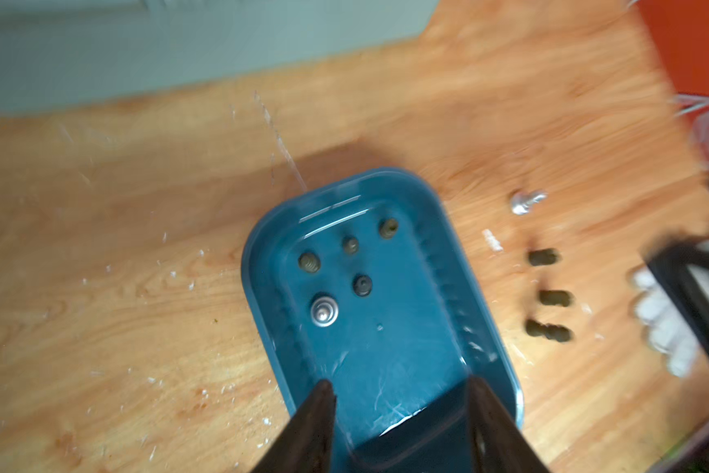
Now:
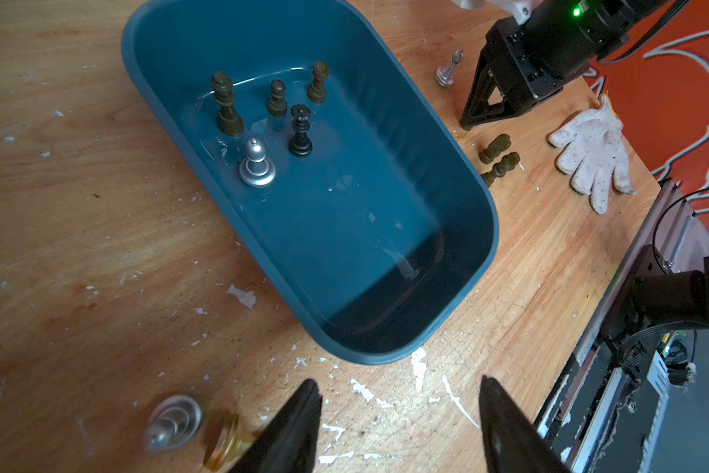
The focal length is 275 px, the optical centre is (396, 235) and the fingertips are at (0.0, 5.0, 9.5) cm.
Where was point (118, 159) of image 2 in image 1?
[232, 291]
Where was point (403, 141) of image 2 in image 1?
[454, 296]
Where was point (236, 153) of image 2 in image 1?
[311, 292]
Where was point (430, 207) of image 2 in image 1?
[465, 358]
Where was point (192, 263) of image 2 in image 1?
[267, 381]
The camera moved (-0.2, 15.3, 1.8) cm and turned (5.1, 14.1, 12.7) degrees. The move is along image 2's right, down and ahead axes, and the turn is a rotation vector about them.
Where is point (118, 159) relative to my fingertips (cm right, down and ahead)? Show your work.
Same point in image 1: (232, 291)
Lens distortion: small
Corrected for the turn = (232, 291) rotated by (-5.1, -14.1, -12.7) degrees = (140, 384)
Parallax in y = 384 - 159 = 225 px
Pixels from centre = 384 - 235 = 149 px
Depth = (focal length * move down - pixels from centre * move ahead) / parallax = (275 * 15.3 - 149 * 1.8) / 225 = (4207.5 - 268.2) / 225 = 3939.3 / 225 = 17.5 cm
Right of the camera ≈ -17.7 cm
Down from the camera ≈ -4.5 cm
From the fingertips = (right, down, depth) - fingertips = (-17.7, -4.5, 17.5) - (0.0, 5.0, 9.5) = (-17.7, -9.5, 8.0) cm
Would the fingertips close on that exact spot? no
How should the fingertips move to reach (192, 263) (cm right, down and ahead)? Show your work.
Same point in image 1: (267, 381)
Lens distortion: small
Corrected for the turn = (267, 381) rotated by (-5.1, -14.1, -12.7) degrees = (209, 480)
Parallax in y = 480 - 263 = 217 px
Pixels from centre = 480 - 235 = 245 px
Depth = (focal length * move down - pixels from centre * move ahead) / parallax = (275 * 15.3 - 245 * 1.8) / 217 = (4207.5 - 441) / 217 = 3766.5 / 217 = 17.4 cm
Right of the camera = (x - centre x) * depth / focal length = (192 - 396) * 17.4 / 275 = -12.9 cm
Down from the camera = (y - centre y) * depth / focal length = (263 - 235) * 17.4 / 275 = 1.8 cm
From the fingertips = (right, down, depth) - fingertips = (-12.9, 1.8, 17.4) - (0.0, 5.0, 9.5) = (-12.9, -3.2, 7.9) cm
Would the fingertips close on that exact spot? no
